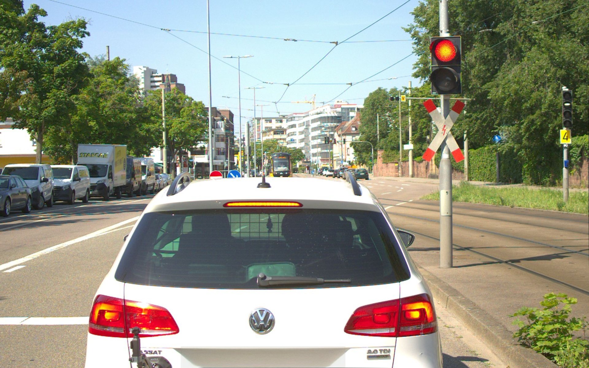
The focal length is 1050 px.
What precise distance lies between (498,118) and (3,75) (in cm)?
2781

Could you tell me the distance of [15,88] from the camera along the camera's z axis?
46763mm

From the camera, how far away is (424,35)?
62.9 m

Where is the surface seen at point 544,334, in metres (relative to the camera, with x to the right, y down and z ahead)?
(1.85, 1.12, 7.70)

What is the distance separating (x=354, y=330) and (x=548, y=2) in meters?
53.5

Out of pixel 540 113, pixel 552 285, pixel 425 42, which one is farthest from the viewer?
pixel 425 42

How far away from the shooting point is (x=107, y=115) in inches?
2531

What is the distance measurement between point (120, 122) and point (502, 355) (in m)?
68.0

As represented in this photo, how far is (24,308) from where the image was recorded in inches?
445

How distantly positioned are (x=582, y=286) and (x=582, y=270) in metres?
1.71

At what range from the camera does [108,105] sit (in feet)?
217

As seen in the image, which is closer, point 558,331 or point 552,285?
point 558,331

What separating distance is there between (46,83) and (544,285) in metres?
46.1

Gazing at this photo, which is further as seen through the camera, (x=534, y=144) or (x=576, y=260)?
(x=534, y=144)

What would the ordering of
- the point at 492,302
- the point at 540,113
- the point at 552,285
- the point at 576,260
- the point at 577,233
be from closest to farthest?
the point at 492,302 → the point at 552,285 → the point at 576,260 → the point at 577,233 → the point at 540,113

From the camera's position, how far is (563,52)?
51.1m

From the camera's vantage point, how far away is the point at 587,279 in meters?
12.4

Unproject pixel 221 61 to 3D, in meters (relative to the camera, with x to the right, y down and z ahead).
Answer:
(-3.33, -5.48, 48.93)

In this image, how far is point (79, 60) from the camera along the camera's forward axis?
5478 centimetres

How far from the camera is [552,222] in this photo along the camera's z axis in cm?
2440

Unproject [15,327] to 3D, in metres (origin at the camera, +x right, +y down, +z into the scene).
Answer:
(-2.64, 1.39, 10.04)

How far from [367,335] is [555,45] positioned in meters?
48.5

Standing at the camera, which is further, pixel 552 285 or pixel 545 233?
pixel 545 233
